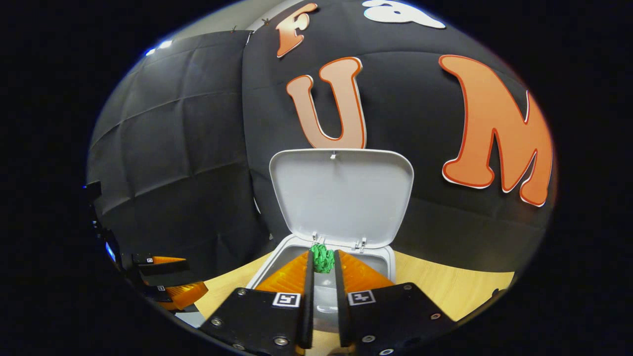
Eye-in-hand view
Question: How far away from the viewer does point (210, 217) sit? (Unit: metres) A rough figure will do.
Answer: approx. 0.61 m

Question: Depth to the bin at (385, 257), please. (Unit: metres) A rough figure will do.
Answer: approx. 0.22 m

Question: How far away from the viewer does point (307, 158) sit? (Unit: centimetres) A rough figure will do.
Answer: approx. 20 cm

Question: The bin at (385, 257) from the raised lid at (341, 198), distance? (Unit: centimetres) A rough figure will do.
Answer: approx. 14 cm

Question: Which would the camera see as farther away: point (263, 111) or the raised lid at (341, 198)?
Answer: point (263, 111)

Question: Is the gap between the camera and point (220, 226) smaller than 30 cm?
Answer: no

